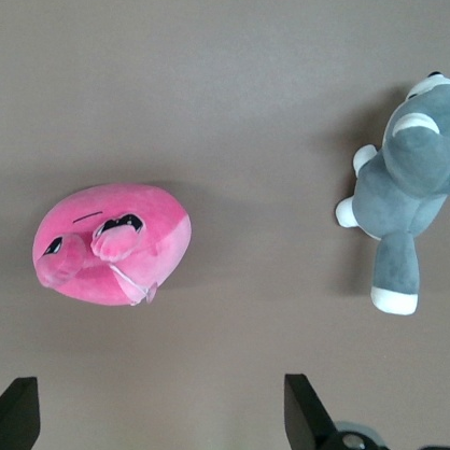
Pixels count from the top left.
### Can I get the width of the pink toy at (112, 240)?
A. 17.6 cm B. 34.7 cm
A. 17.6 cm

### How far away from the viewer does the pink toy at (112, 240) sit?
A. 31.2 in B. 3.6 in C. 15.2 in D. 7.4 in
C. 15.2 in

